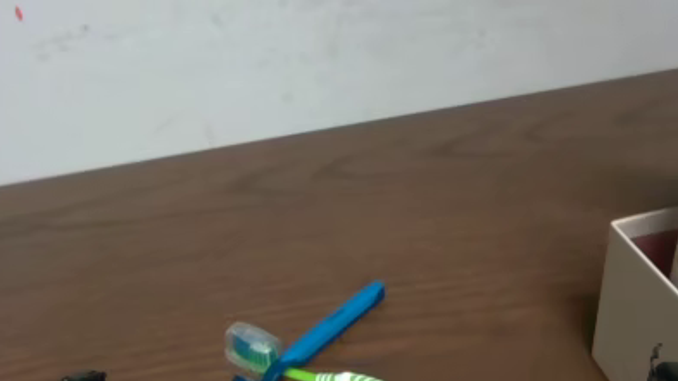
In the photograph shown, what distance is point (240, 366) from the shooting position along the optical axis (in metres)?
0.323

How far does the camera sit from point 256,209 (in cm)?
49.6

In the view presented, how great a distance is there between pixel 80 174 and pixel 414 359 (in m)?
0.438

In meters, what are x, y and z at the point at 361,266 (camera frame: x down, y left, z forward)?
(0.055, -0.017, 0.406)

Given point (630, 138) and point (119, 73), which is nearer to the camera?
point (630, 138)

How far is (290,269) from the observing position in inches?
16.35

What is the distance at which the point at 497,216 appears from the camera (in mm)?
437

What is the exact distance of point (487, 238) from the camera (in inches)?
16.32

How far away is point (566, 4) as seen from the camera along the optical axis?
0.591 metres

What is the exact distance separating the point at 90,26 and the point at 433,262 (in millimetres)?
392

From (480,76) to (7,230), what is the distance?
0.496 meters

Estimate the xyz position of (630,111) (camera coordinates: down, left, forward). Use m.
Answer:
(-0.083, -0.304, 0.567)

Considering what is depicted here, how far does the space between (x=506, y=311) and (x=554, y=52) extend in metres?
0.380

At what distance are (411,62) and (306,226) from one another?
241mm

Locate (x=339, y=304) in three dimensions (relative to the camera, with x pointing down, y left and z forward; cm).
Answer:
(7.6, -0.1, 37.4)

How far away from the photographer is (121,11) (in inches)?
21.18

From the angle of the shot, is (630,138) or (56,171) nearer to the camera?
(630,138)

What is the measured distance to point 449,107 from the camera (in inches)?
24.80

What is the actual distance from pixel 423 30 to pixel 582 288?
0.334m

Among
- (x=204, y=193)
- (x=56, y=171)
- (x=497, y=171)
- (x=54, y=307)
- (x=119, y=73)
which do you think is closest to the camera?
(x=54, y=307)

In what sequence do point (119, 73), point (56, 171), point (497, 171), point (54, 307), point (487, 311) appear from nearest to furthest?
1. point (487, 311)
2. point (54, 307)
3. point (497, 171)
4. point (119, 73)
5. point (56, 171)

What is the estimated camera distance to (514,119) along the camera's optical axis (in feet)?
1.923

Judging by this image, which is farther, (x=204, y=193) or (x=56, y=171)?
(x=56, y=171)
